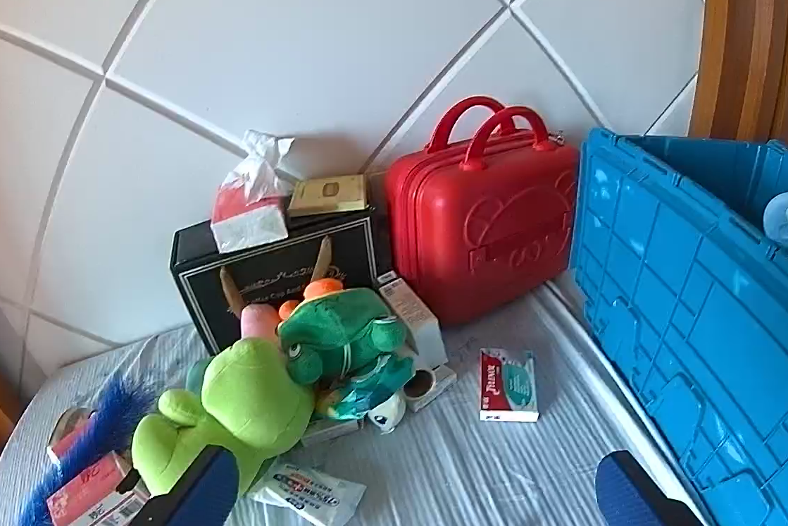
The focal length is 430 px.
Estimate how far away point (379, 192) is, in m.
0.62
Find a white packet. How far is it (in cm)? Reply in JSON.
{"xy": [308, 495], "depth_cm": 41.8}
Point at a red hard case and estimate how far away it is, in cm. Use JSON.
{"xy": [484, 230], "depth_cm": 52.1}
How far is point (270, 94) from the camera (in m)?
0.51
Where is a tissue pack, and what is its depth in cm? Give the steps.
Pixel: (509, 386)
Endpoints: (479, 385), (536, 385)
Apparent span = 536 - 479 = 57 px
Real span: about 7.1 cm
Depth = focal length * real span / apparent span = 430 * 7.1 / 57 = 53.6 cm
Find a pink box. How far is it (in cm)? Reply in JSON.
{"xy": [90, 484], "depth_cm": 35.0}
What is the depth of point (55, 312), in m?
0.56
